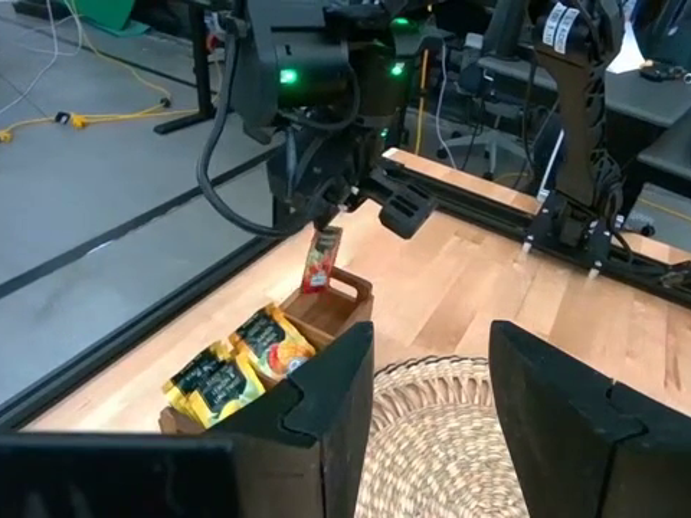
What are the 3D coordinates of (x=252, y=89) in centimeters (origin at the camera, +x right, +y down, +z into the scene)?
(-5.8, -10.7, 30.0)

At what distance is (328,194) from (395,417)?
23.8 centimetres

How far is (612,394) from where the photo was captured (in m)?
0.066

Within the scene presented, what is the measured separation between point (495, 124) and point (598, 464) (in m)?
3.078

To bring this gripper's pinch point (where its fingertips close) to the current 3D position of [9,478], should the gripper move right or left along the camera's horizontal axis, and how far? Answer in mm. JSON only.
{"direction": "left", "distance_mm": 43}

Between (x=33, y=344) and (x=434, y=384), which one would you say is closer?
(x=434, y=384)

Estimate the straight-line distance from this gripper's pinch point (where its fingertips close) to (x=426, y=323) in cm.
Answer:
47.5

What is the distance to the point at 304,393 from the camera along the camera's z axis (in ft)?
0.233

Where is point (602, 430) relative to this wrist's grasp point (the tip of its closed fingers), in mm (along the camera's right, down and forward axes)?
(15, 2, -51)

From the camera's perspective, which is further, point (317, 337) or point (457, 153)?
point (457, 153)

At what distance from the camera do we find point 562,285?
0.654 metres

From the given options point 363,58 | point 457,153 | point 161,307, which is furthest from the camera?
point 457,153

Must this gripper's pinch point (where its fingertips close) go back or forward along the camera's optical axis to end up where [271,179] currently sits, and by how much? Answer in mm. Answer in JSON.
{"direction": "forward", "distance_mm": 263}

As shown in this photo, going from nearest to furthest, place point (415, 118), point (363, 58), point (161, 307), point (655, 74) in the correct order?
point (363, 58) < point (161, 307) < point (655, 74) < point (415, 118)

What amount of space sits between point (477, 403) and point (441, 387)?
41 millimetres

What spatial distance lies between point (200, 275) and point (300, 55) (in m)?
0.350

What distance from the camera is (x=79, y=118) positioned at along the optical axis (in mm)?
2700

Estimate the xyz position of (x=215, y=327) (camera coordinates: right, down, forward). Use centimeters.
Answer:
(-14.6, 7.7, 53.6)

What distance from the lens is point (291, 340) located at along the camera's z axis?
47.7cm

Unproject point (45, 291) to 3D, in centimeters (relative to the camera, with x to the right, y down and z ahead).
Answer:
(-101.9, 11.1, 164.9)

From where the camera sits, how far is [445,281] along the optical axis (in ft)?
2.100

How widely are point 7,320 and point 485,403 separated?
1596mm

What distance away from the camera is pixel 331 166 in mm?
356

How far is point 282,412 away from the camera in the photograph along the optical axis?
6.5cm

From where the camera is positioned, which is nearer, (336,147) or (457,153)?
(336,147)

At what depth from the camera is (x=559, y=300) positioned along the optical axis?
630mm

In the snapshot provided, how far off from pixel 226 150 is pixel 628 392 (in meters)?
2.727
